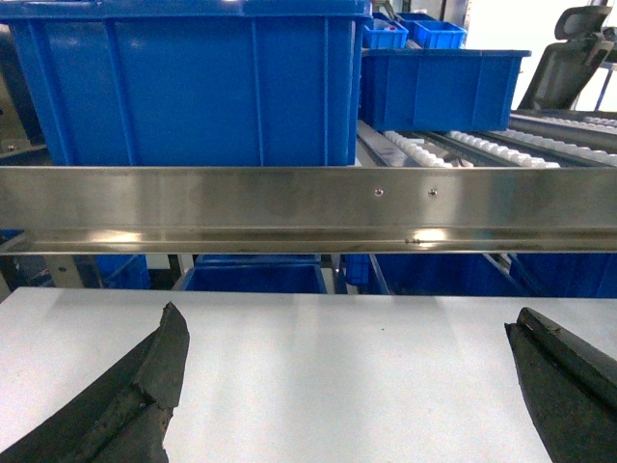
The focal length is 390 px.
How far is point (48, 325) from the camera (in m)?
0.465
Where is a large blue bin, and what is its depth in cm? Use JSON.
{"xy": [157, 82], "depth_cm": 37.4}
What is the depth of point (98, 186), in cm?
40.7
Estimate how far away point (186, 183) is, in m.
0.405
